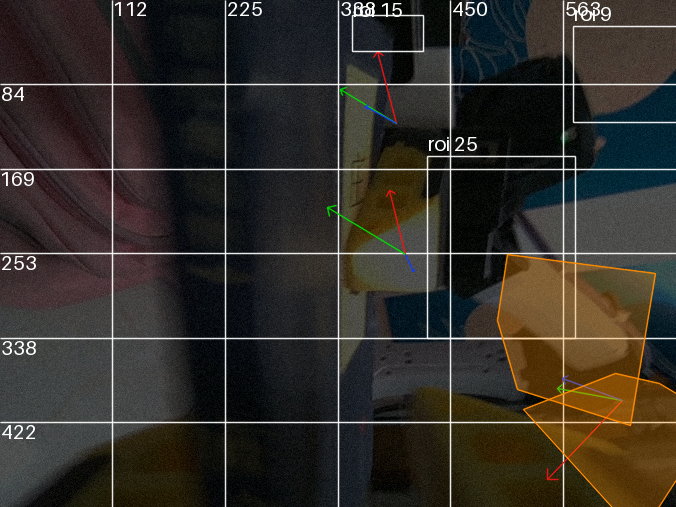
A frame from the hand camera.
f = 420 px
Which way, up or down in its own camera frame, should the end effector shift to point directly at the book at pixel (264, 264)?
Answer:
up
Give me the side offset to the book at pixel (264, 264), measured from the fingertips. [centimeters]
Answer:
left 1.2
